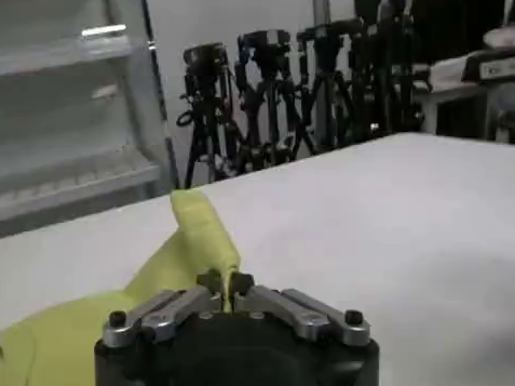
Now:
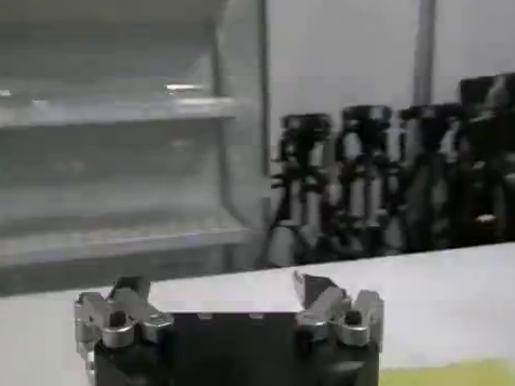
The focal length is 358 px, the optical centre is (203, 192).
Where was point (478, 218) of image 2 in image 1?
[370, 127]
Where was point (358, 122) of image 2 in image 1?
[255, 49]
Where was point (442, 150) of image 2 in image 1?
[337, 69]
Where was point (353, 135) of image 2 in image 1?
[253, 63]
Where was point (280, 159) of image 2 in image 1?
[186, 95]
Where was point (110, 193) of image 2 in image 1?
[18, 153]
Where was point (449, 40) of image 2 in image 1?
out of view
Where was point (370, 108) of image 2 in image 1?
[267, 33]
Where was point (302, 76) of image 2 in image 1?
[203, 6]
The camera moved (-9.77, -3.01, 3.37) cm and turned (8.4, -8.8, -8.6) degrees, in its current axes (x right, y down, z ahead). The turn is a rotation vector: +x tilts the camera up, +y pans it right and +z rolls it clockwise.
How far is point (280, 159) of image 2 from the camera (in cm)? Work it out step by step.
Same point in image 1: (186, 95)
Lens distortion: small
Corrected for the turn = (186, 95) rotated by (-8.4, 8.8, 8.6) degrees = (251, 152)
Parallax in x = 251 − 280 = -29 px
Pixels from centre = 251 − 203 = 48 px
Depth = (focal length × move right − pixels from centre × move ahead) / parallax = (358 × (-9.77) − 48 × 3.37) / (-29) = (-3497.66 − 161.76) / (-29) = -3659.42 / (-29) = 126.2 cm
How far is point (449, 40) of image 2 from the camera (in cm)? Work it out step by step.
Same point in image 1: out of view, so can't triangulate
Estimated depth ≈ 172.3 cm
